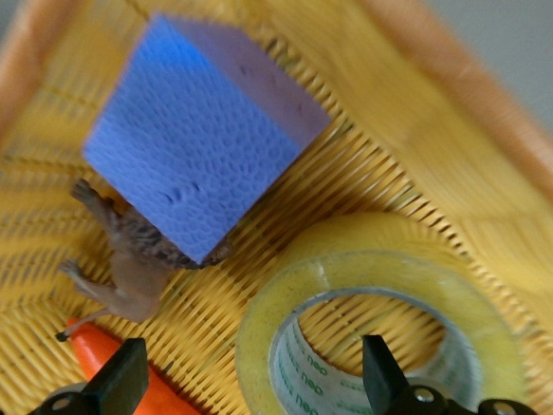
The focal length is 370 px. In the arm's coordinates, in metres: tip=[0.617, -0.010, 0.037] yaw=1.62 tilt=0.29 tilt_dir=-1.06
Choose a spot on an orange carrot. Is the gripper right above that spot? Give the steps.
Orange carrot: pixel (160, 414)
Where the gripper would land: (256, 341)
Error right in the picture ≈ -0.063 m
Error up in the picture ≈ -0.067 m
Picture right, in the arm's axes = (cos(yaw), sin(yaw)) = (cos(1.62), sin(1.62)) = (-0.049, 0.999)
Picture up, in the arm's axes = (-sin(yaw), cos(yaw)) = (-0.999, -0.049)
Move = error right × picture right + error up × picture up = -0.063 × (-0.049, 0.999) + (-0.067) × (-0.999, -0.049) = (0.070, -0.060) m
Goal = tip + move = (0.617, -0.010) + (0.070, -0.060) = (0.687, -0.070) m
Distance to move = √(0.070² + (-0.060)²) = 0.092 m
Lined up (within 0.02 m)? 0.092 ≥ 0.02, so no
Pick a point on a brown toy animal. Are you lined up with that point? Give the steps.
Brown toy animal: pixel (143, 260)
Where the gripper would land: (256, 341)
Error right in the picture ≈ -0.057 m
Error up in the picture ≈ 0.032 m
Picture right, in the arm's axes = (cos(yaw), sin(yaw)) = (cos(1.62), sin(1.62)) = (-0.049, 0.999)
Picture up, in the arm's axes = (-sin(yaw), cos(yaw)) = (-0.999, -0.049)
Move = error right × picture right + error up × picture up = -0.057 × (-0.049, 0.999) + 0.032 × (-0.999, -0.049) = (-0.029, -0.059) m
Goal = tip + move = (0.617, -0.010) + (-0.029, -0.059) = (0.588, -0.069) m
Distance to move = √((-0.029)² + (-0.059)²) = 0.066 m
Lined up (within 0.02 m)? 0.066 ≥ 0.02, so no
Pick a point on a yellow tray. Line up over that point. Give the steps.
Yellow tray: pixel (426, 141)
Where the gripper would land: (256, 341)
Error right in the picture ≈ 0.063 m
Error up in the picture ≈ 0.089 m
Picture right, in the arm's axes = (cos(yaw), sin(yaw)) = (cos(1.62), sin(1.62)) = (-0.049, 0.999)
Picture up, in the arm's axes = (-sin(yaw), cos(yaw)) = (-0.999, -0.049)
Move = error right × picture right + error up × picture up = 0.063 × (-0.049, 0.999) + 0.089 × (-0.999, -0.049) = (-0.092, 0.059) m
Goal = tip + move = (0.617, -0.010) + (-0.092, 0.059) = (0.525, 0.049) m
Distance to move = √((-0.092)² + 0.059²) = 0.109 m
Already lined up (within 0.02 m)? 0.109 ≥ 0.02, so no
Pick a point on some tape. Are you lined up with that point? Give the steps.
Tape: pixel (367, 253)
Where the gripper would land: (256, 341)
Error right in the picture ≈ 0.047 m
Error up in the picture ≈ 0.052 m
Picture right, in the arm's axes = (cos(yaw), sin(yaw)) = (cos(1.62), sin(1.62)) = (-0.049, 0.999)
Picture up, in the arm's axes = (-sin(yaw), cos(yaw)) = (-0.999, -0.049)
Move = error right × picture right + error up × picture up = 0.047 × (-0.049, 0.999) + 0.052 × (-0.999, -0.049) = (-0.054, 0.044) m
Goal = tip + move = (0.617, -0.010) + (-0.054, 0.044) = (0.563, 0.034) m
Distance to move = √((-0.054)² + 0.044²) = 0.070 m
Lined up (within 0.02 m)? 0.070 ≥ 0.02, so no
